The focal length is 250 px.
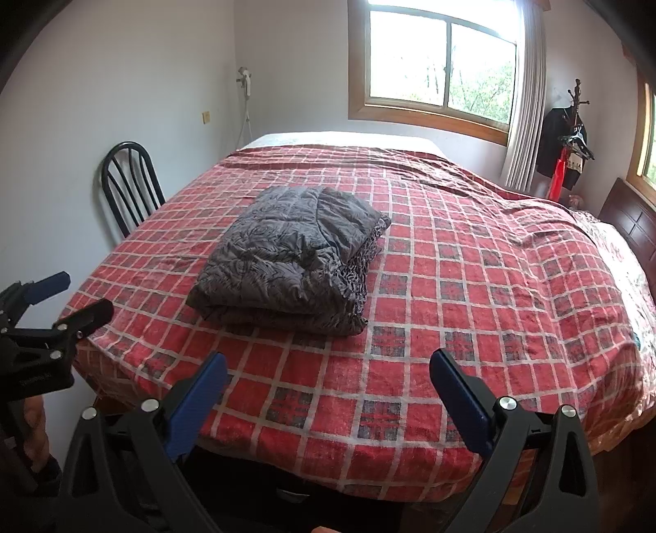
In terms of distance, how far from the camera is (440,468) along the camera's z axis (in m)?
0.184

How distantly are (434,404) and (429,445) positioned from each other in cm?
4.8

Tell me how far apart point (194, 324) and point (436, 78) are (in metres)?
2.341

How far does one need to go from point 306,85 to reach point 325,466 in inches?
87.78

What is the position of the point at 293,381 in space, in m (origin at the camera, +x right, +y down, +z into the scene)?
(-0.039, 0.115, 0.261)

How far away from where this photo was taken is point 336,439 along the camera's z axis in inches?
8.33

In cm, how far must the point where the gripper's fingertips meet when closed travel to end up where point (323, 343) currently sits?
17.4

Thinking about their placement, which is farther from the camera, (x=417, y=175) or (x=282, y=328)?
(x=417, y=175)

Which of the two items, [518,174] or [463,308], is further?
[518,174]

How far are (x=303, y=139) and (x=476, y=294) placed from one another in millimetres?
1121

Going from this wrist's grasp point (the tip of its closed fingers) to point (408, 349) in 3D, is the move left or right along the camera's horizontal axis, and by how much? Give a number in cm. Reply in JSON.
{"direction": "right", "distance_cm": 9.6}

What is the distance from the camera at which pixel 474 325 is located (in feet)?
0.992

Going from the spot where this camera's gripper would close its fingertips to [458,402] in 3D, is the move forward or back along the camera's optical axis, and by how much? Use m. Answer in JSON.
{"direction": "back", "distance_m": 0.051}

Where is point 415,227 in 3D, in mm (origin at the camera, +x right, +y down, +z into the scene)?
(178, -102, 485)

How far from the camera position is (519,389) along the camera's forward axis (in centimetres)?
22.5

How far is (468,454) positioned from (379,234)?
0.323 m

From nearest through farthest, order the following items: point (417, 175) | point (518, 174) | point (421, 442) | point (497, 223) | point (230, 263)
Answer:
point (421, 442)
point (230, 263)
point (497, 223)
point (417, 175)
point (518, 174)

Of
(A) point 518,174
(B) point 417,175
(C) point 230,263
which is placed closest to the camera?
(C) point 230,263

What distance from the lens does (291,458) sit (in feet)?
0.654

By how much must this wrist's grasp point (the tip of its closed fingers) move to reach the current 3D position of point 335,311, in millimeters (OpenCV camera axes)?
(6, -4, 115)

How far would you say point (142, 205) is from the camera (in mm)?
1023

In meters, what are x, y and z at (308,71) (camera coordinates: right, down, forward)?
(-0.157, -1.643, 1.497)

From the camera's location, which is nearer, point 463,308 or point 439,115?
point 463,308

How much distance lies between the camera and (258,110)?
171.7 cm

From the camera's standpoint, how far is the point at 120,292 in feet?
1.231

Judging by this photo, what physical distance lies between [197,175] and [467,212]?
65.96 inches

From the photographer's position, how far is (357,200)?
38.0 centimetres
